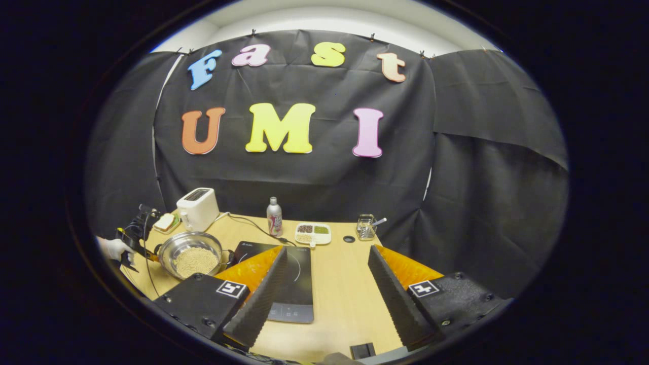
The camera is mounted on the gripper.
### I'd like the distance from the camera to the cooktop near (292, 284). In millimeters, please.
That's 372 mm.

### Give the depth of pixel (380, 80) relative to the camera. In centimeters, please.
Somewhere near 67.7 cm.

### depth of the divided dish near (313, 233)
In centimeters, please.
Around 70.1 cm.

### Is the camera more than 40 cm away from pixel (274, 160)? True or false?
True

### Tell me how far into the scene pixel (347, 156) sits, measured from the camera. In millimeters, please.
Roughly 817 mm from the viewpoint.

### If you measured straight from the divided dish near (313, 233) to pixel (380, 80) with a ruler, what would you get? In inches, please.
Best guess: 38.0 in.

